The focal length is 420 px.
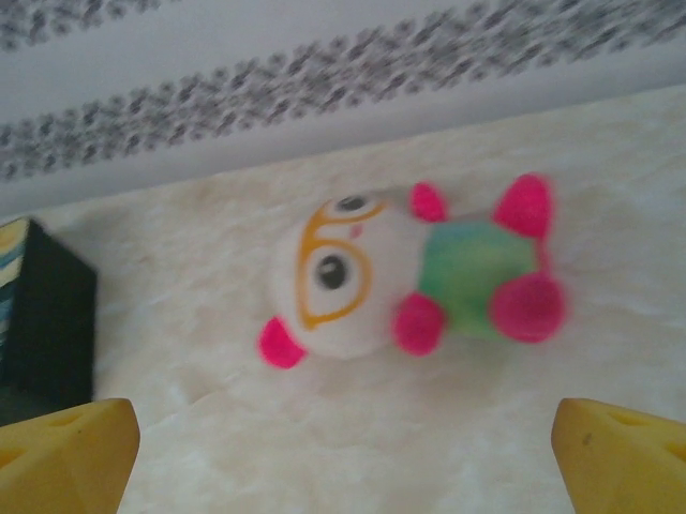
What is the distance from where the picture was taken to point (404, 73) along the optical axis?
39.4cm

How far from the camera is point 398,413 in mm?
275

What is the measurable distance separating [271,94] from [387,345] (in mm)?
273

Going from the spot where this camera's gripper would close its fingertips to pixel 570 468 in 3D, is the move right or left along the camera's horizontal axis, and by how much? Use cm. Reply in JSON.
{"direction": "right", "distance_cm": 4.7}

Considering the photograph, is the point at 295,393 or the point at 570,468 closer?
the point at 570,468

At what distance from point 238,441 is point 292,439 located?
4.0 centimetres

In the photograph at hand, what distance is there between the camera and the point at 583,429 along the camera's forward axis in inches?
3.27

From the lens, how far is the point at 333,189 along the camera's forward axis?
41.3cm

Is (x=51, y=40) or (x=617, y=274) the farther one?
(x=51, y=40)

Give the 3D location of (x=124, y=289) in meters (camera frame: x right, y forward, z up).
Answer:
(-0.215, 0.412, -0.028)

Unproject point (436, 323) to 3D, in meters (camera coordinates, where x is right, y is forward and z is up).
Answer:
(0.054, 0.246, -0.036)

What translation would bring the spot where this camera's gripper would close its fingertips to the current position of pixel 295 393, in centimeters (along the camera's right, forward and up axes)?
(-3.5, 20.9, -5.9)

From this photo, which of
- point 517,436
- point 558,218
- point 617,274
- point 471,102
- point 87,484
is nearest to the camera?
point 87,484

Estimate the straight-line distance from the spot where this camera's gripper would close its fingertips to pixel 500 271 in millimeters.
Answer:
183

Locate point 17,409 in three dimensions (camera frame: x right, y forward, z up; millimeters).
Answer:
(-229, 293, -104)

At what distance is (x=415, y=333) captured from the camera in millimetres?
240

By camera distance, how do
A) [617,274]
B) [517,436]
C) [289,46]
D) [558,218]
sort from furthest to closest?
[289,46], [558,218], [617,274], [517,436]

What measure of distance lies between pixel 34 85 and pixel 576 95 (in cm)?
53.3

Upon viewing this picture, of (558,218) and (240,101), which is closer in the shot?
(558,218)

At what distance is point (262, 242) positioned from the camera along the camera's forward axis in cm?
39.8

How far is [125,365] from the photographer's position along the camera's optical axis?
1.174ft

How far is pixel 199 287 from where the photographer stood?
0.386m

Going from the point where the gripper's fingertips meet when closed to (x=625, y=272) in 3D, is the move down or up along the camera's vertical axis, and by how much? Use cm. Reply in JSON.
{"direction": "up", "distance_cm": 2.8}

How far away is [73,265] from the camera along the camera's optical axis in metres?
0.400

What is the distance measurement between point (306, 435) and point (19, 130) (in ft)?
1.523

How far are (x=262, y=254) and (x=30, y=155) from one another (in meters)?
0.336

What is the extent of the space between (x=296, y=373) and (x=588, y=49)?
371mm
